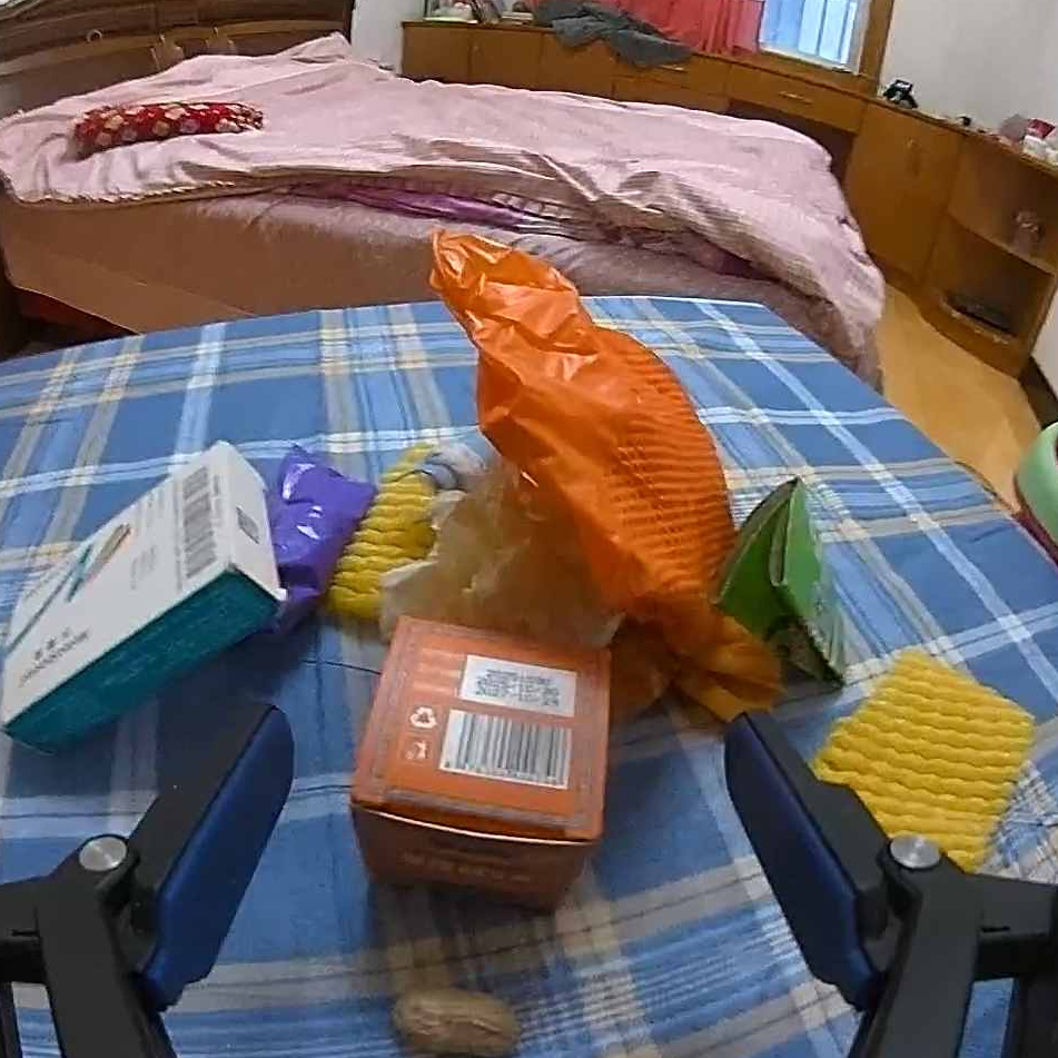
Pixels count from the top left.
Is the small orange carton @ (480, 769) more than 8.1 cm wide, edge to edge?
No
how far is it the green packet @ (777, 583) to the small orange carton @ (480, 769)
8.8 cm
Could you estimate how far the small orange carton @ (480, 769) is from the camera?
11.4 cm
